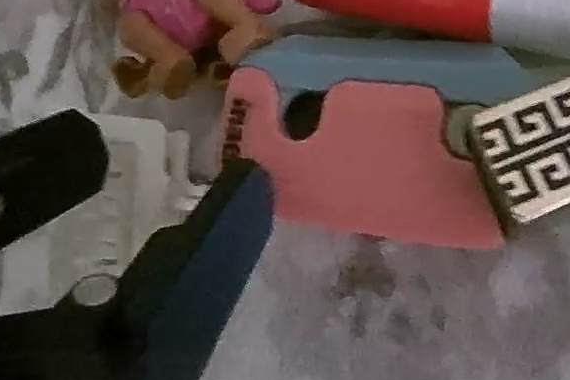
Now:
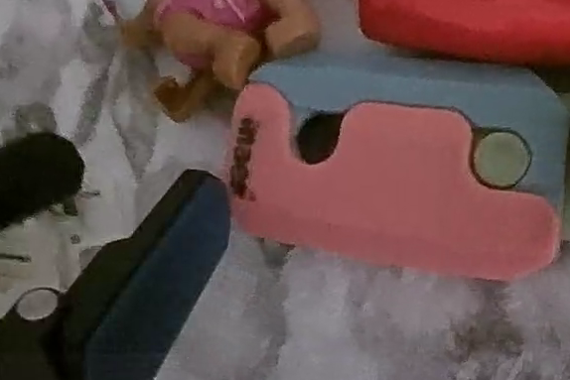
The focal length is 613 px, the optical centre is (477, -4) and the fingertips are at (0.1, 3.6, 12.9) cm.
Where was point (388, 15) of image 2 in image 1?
out of view
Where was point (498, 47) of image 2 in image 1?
[403, 12]
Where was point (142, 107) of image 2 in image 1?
[100, 56]
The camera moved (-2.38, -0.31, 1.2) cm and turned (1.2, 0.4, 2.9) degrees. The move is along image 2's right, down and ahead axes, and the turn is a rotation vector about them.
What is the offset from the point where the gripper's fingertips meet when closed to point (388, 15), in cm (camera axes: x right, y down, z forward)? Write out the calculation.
Same point in image 1: out of view, so can't triangulate
Estimated depth ~ 12.4 cm
Right of the camera = (x - centre x) * depth / focal length = (388 - 477) * 12.4 / 613 = -1.8 cm
Down from the camera = (y - centre y) * depth / focal length = (15 - (-4)) * 12.4 / 613 = 0.4 cm
From the fingertips = (right, down, depth) - fingertips = (-1.8, 0.4, 12.4) - (0.1, 3.6, 12.9) = (-1.9, -3.2, -0.5) cm
Is that point where the fingertips would close? no
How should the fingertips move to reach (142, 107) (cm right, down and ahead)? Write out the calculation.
Same point in image 1: (100, 56)
Lens distortion: too large to triangulate
Estimated depth ~ 15.3 cm
Right of the camera ~ -9.5 cm
Down from the camera ~ 3.2 cm
From the fingertips = (right, down, depth) - fingertips = (-9.5, 3.2, 15.3) - (0.1, 3.6, 12.9) = (-9.6, -0.4, 2.4) cm
Is that point where the fingertips would close? no
